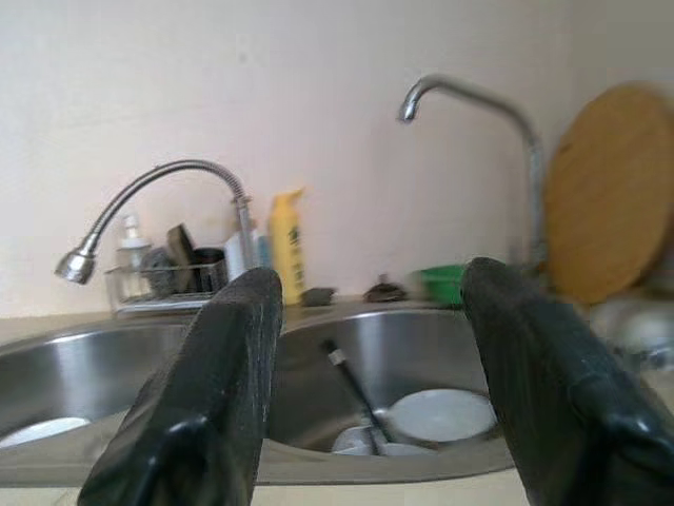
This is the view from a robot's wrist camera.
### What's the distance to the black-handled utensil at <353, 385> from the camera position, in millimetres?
613 millimetres.

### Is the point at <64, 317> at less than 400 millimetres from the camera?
No.

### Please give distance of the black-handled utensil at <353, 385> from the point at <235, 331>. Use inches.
22.8 inches.

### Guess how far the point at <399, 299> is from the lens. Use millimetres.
689 millimetres.

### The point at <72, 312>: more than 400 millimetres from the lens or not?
Yes.

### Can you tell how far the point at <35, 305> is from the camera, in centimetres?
83.9 centimetres.

